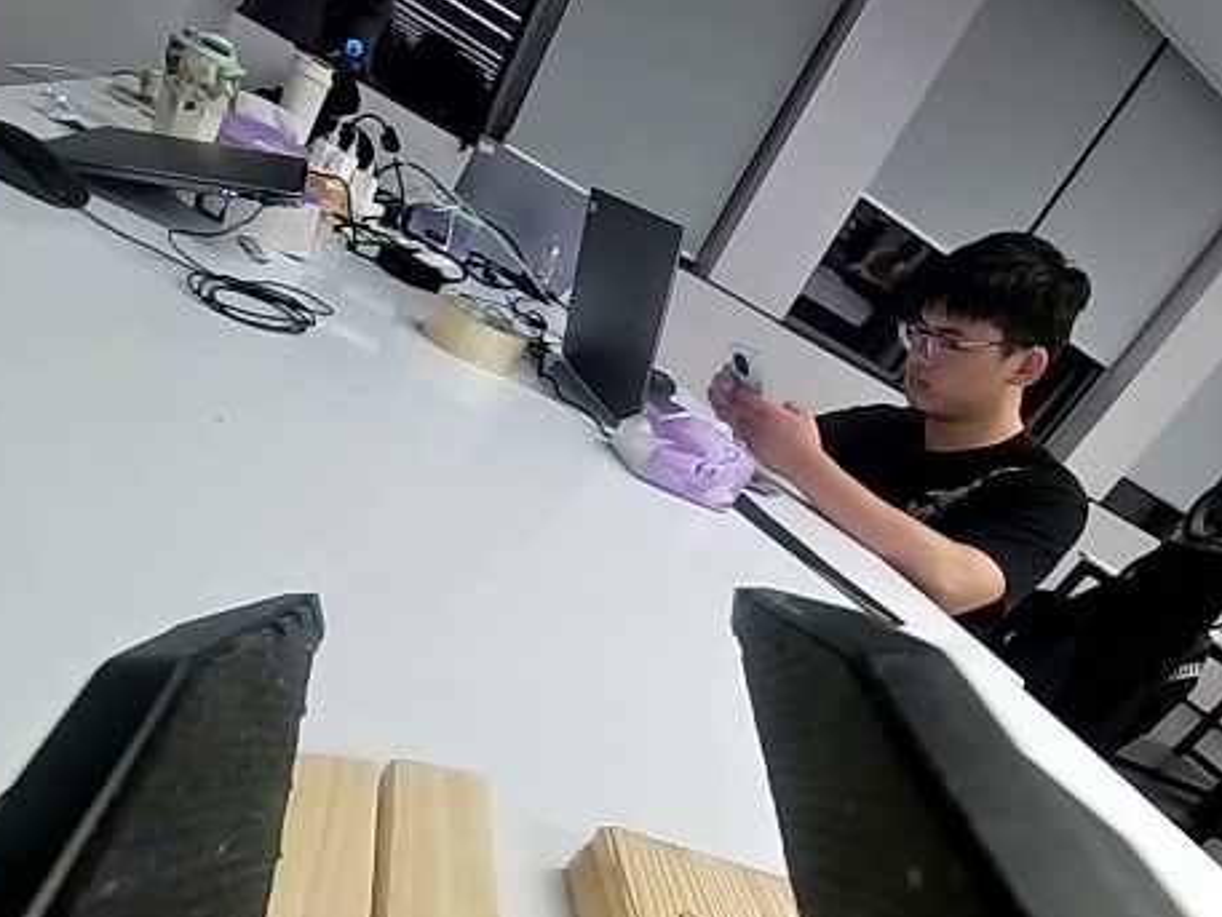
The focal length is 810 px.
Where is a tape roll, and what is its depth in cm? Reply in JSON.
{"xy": [461, 327], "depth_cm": 86.7}
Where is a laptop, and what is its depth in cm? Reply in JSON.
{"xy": [627, 255], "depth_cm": 98.3}
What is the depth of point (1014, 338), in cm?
109.9
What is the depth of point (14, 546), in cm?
27.9
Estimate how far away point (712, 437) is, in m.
0.81
